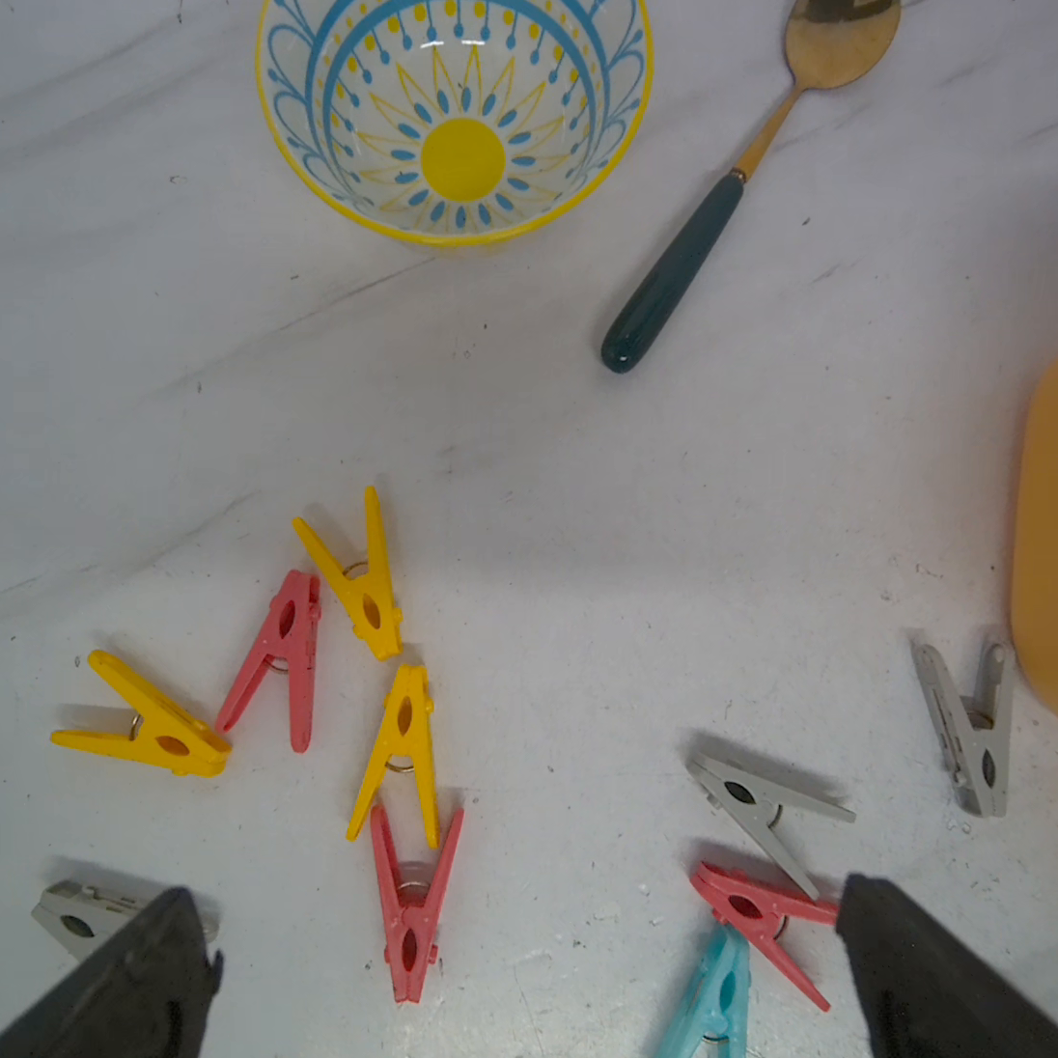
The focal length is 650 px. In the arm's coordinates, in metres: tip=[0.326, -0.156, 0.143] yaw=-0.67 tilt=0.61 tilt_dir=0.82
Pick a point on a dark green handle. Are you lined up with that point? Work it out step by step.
Dark green handle: pixel (679, 271)
Going straight down, the gripper lands at: (478, 753)
Error right in the picture ≈ 0.072 m
Error up in the picture ≈ 0.159 m
Picture right, in the arm's axes = (cos(yaw), sin(yaw)) = (cos(-0.67), sin(-0.67)) = (0.784, -0.621)
Picture up, in the arm's axes = (-sin(yaw), cos(yaw)) = (0.621, 0.784)
Move = error right × picture right + error up × picture up = 0.072 × (0.784, -0.621) + 0.159 × (0.621, 0.784) = (0.155, 0.080) m
New position = tip + move = (0.326, -0.156) + (0.155, 0.080) = (0.481, -0.076) m
Distance to move = √(0.155² + 0.080²) = 0.174 m
Lined up (within 0.02 m)? 0.174 ≥ 0.02, so no
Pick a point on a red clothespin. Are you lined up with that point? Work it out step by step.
Red clothespin: pixel (415, 910)
Going straight down, the gripper lands at: (478, 753)
Error right in the picture ≈ -0.020 m
Error up in the picture ≈ -0.044 m
Picture right, in the arm's axes = (cos(yaw), sin(yaw)) = (cos(-0.67), sin(-0.67)) = (0.784, -0.621)
Picture up, in the arm's axes = (-sin(yaw), cos(yaw)) = (0.621, 0.784)
Move = error right × picture right + error up × picture up = -0.020 × (0.784, -0.621) + (-0.044) × (0.621, 0.784) = (-0.043, -0.022) m
New position = tip + move = (0.326, -0.156) + (-0.043, -0.022) = (0.283, -0.178) m
Distance to move = √((-0.043)² + (-0.022)²) = 0.048 m
Lined up (within 0.02 m)? 0.048 ≥ 0.02, so no
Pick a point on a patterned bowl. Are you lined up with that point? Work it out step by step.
Patterned bowl: pixel (451, 99)
Going straight down, the gripper lands at: (478, 753)
Error right in the picture ≈ -0.011 m
Error up in the picture ≈ 0.222 m
Picture right, in the arm's axes = (cos(yaw), sin(yaw)) = (cos(-0.67), sin(-0.67)) = (0.784, -0.621)
Picture up, in the arm's axes = (-sin(yaw), cos(yaw)) = (0.621, 0.784)
Move = error right × picture right + error up × picture up = -0.011 × (0.784, -0.621) + 0.222 × (0.621, 0.784) = (0.129, 0.181) m
New position = tip + move = (0.326, -0.156) + (0.129, 0.181) = (0.455, 0.025) m
Distance to move = √(0.129² + 0.181²) = 0.222 m
Lined up (within 0.02 m)? 0.222 ≥ 0.02, so no
